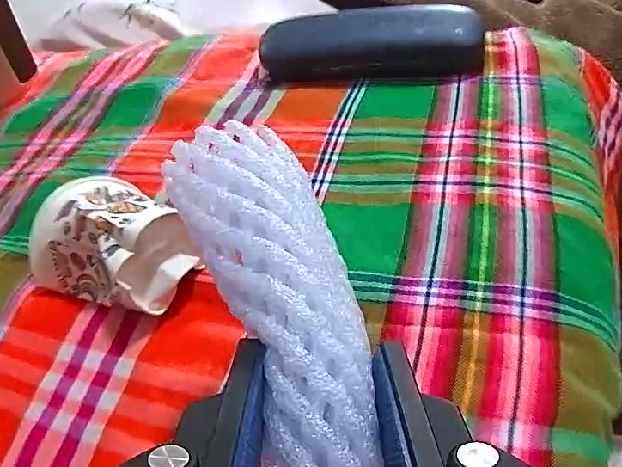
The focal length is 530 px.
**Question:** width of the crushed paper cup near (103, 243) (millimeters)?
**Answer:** 54

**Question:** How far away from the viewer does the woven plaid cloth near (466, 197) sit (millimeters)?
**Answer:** 230

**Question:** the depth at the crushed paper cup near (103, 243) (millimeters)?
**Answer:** 207

